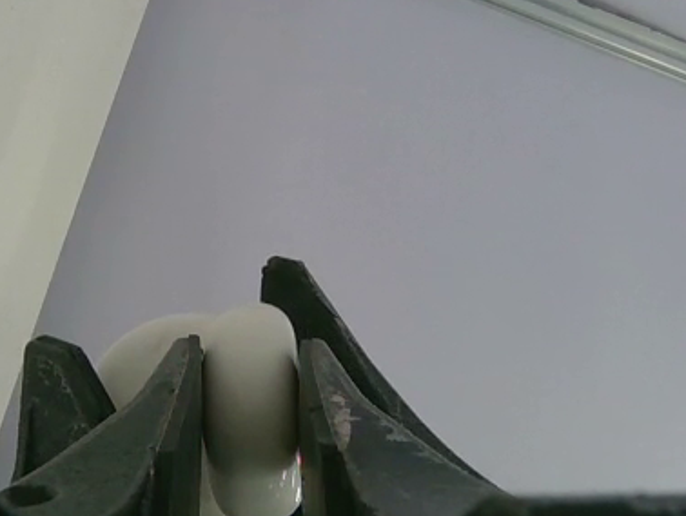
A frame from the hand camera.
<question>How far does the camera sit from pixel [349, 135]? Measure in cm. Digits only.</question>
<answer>76.5</answer>
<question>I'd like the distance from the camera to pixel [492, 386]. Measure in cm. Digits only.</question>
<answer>78.6</answer>
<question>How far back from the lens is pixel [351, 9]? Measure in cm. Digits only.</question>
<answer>76.8</answer>
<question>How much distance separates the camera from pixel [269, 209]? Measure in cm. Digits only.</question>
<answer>74.8</answer>
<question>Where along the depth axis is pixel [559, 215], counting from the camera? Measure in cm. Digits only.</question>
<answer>80.4</answer>
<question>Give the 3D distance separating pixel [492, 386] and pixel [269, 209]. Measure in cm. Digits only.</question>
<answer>30.6</answer>
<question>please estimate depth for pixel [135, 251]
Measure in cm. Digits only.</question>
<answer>72.1</answer>
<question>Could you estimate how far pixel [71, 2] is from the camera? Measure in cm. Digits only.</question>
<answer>43.3</answer>
